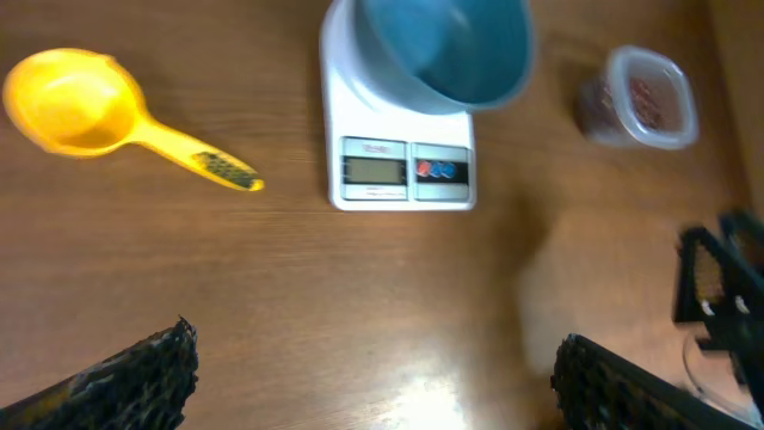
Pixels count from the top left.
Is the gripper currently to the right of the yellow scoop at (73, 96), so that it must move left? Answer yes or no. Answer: yes
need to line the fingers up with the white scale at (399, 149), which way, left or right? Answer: right
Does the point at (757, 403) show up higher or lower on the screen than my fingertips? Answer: lower
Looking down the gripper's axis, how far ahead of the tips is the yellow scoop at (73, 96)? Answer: 190 millimetres
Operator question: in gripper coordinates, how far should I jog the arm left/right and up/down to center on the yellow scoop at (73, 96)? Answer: 203 millimetres left, 32 millimetres up
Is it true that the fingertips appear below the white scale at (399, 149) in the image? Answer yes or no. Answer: yes
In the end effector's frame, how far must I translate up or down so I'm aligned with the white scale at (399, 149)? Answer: 31 millimetres down
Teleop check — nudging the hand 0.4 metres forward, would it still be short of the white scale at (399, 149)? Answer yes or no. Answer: no
